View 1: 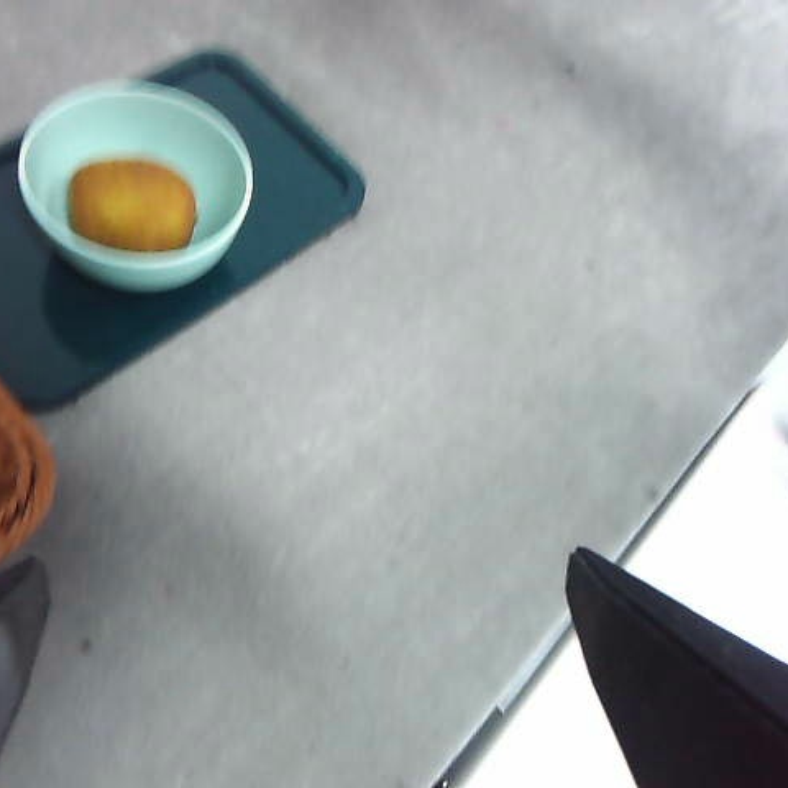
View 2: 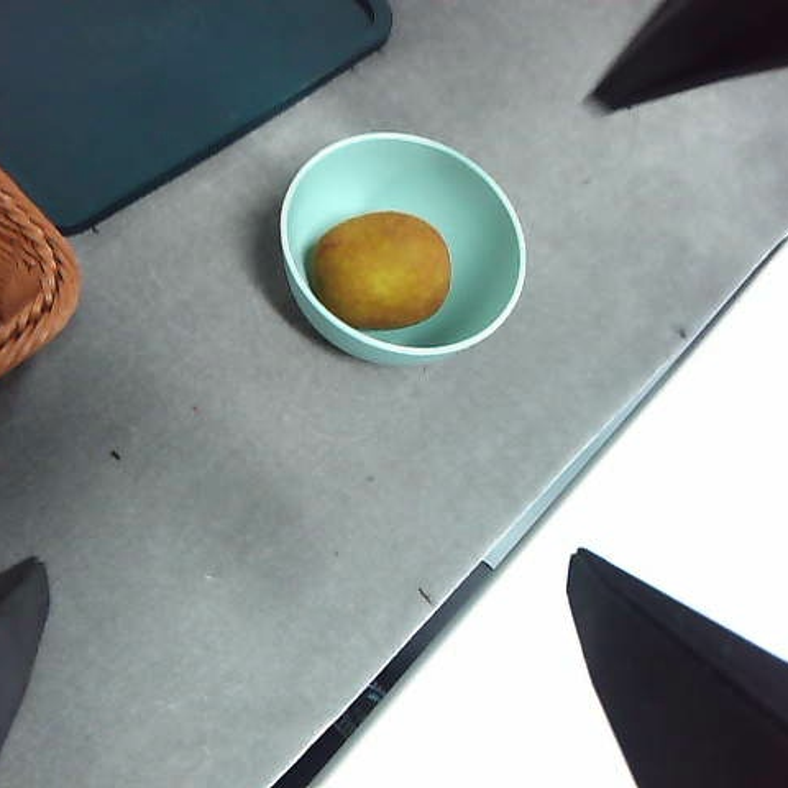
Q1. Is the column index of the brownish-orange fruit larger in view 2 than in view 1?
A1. Yes.

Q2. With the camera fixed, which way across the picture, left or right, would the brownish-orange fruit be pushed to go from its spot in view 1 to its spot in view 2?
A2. Right.

